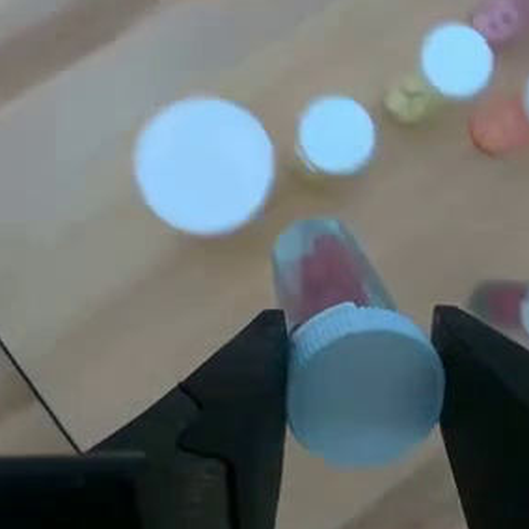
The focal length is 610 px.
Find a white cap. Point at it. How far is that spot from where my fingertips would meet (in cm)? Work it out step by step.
Where the fingertips would meet: at (355, 338), depth: about 11.0 cm
White cap: at (205, 149), depth: about 19.4 cm
Ahead = object depth - fingertip depth = 19.4 - 11.0 = 8.4 cm
Right of the fingertips: about -4.0 cm
Down from the fingertips: about -4.6 cm
Distance = sqrt(ahead^2 + right^2 + down^2) = sqrt(8.4^2 + (-4.0)^2 + (-4.6)^2) = 10.4 cm
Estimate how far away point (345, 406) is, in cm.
9.4
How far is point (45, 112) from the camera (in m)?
0.302
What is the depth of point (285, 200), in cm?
27.6
